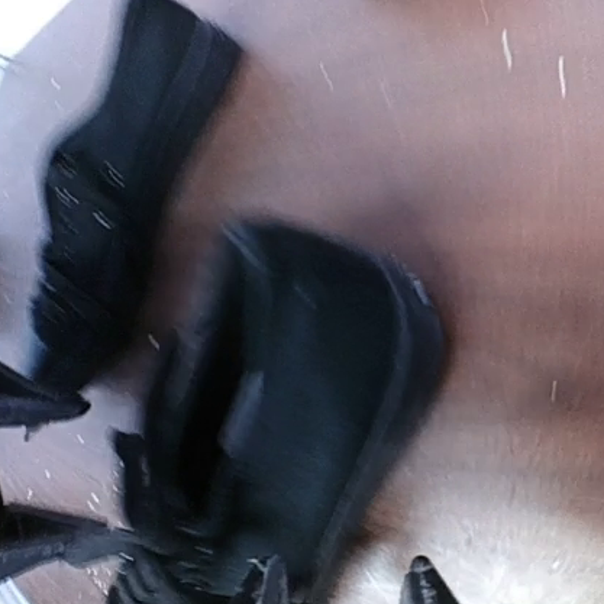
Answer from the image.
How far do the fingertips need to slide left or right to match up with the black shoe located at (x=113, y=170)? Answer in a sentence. I need to move sideways to line up with the black shoe located at (x=113, y=170), and the move is 11.4 cm to the left.
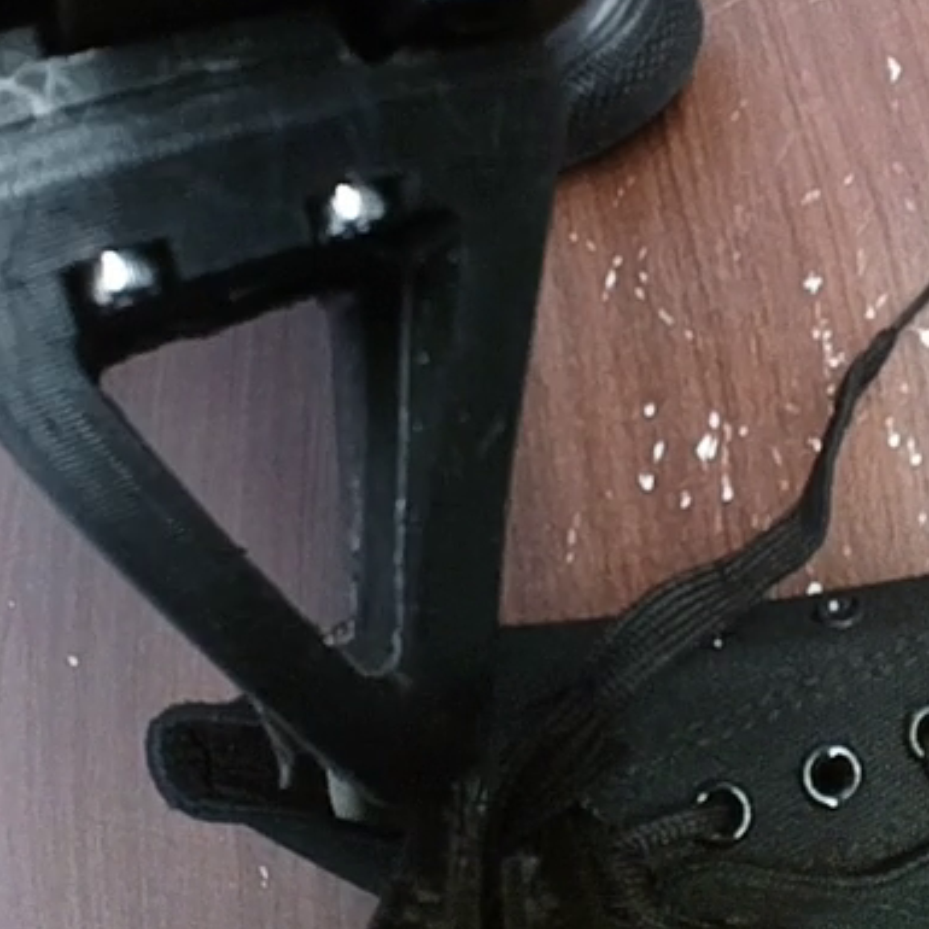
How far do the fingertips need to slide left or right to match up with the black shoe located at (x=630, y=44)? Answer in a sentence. I need to move sideways to line up with the black shoe located at (x=630, y=44), and the move is 3.2 cm to the right.
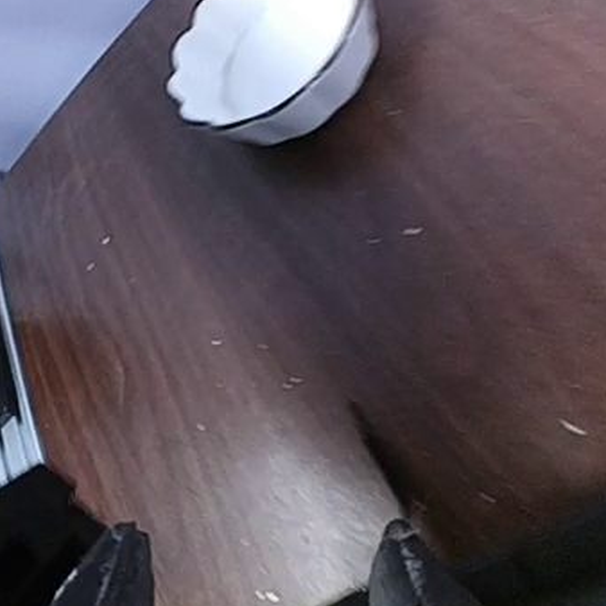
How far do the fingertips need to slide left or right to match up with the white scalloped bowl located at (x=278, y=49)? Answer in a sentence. I need to move sideways to line up with the white scalloped bowl located at (x=278, y=49), and the move is 1.7 cm to the right.
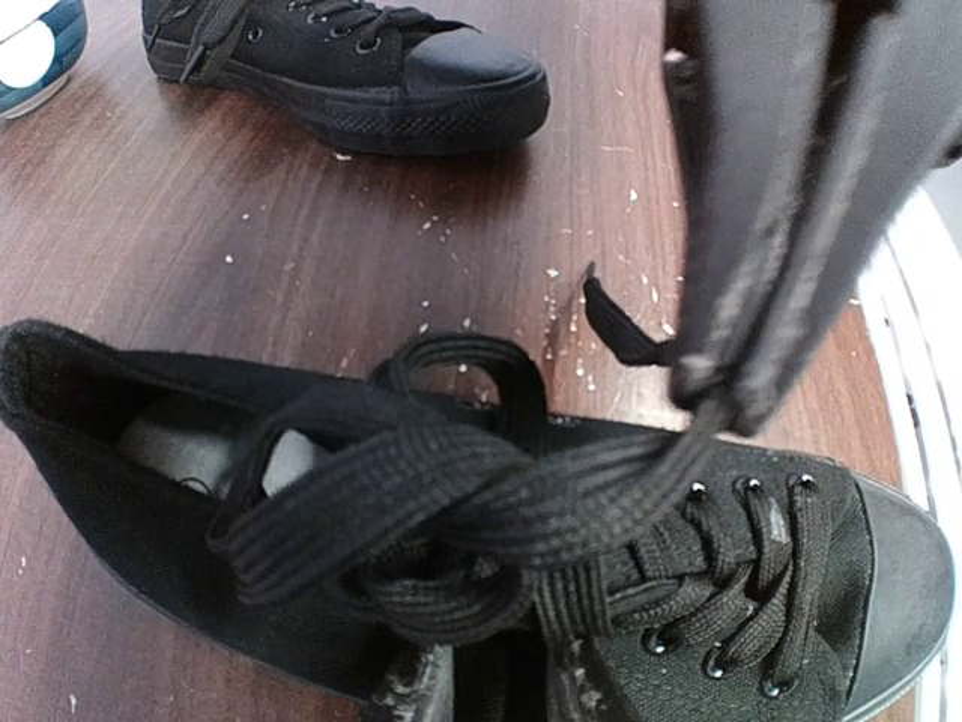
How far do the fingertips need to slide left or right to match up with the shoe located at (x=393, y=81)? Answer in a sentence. I need to move sideways to line up with the shoe located at (x=393, y=81), and the move is 4.1 cm to the left.
